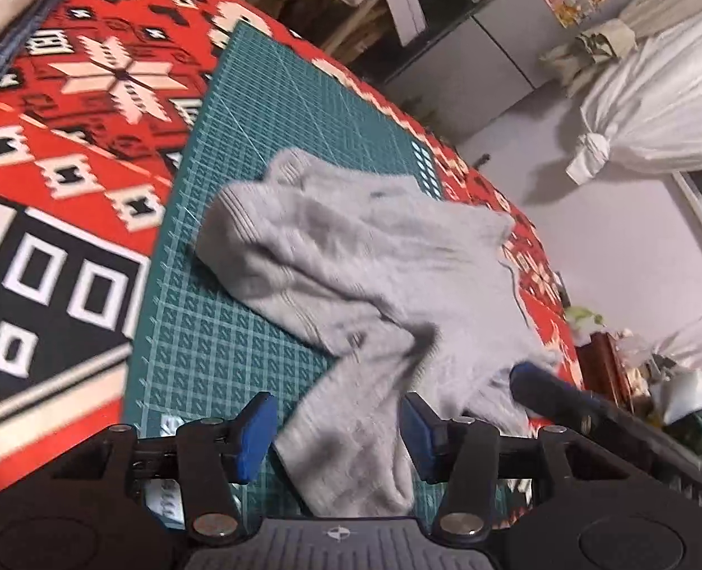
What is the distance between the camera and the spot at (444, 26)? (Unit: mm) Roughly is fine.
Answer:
1469
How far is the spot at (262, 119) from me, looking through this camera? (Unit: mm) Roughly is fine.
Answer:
311
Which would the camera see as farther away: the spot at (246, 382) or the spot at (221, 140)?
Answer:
spot at (221, 140)
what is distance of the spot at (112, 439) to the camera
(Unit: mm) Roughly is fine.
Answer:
82
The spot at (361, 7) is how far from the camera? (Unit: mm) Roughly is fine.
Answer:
1095
